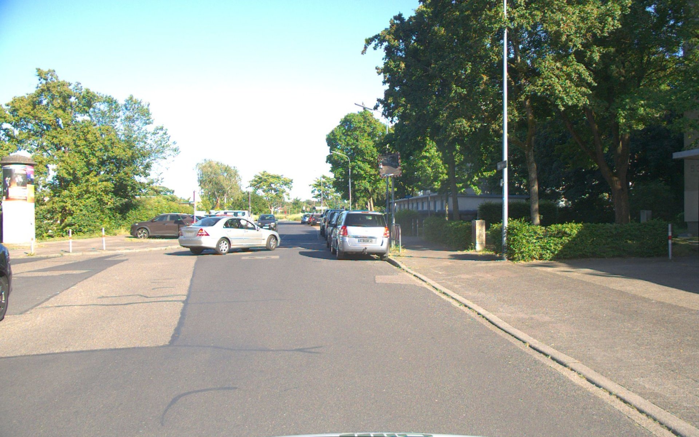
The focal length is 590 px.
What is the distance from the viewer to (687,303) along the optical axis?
27.6 ft

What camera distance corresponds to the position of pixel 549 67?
16.5 meters

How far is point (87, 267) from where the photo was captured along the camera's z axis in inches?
640

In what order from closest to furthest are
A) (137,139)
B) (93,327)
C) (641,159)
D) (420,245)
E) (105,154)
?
(93,327) → (420,245) → (105,154) → (137,139) → (641,159)

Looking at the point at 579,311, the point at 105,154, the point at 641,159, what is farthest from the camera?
the point at 641,159

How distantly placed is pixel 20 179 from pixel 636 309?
28103 millimetres

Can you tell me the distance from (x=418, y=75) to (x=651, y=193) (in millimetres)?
33773

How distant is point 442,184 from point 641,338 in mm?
33156

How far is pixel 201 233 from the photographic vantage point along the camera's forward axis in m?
22.0

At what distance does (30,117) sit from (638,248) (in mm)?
34596

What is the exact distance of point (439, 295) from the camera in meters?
10.1

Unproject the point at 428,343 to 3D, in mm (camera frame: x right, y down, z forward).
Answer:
(804, 1345, 6447)

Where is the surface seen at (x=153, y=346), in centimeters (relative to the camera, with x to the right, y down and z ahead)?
(-221, 137, 644)

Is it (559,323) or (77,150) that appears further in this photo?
(77,150)

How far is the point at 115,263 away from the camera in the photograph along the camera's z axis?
17018mm

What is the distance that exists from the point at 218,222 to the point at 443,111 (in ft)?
31.2

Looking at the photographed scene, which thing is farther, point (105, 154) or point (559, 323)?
point (105, 154)

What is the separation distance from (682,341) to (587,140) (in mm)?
24010

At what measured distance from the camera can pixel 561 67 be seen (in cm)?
1692

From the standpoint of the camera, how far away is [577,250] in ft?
55.5

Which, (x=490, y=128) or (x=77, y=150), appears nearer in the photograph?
(x=490, y=128)

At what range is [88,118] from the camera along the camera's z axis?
38.3 metres

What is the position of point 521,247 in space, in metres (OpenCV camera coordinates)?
(4.70, 0.89, 16.64)
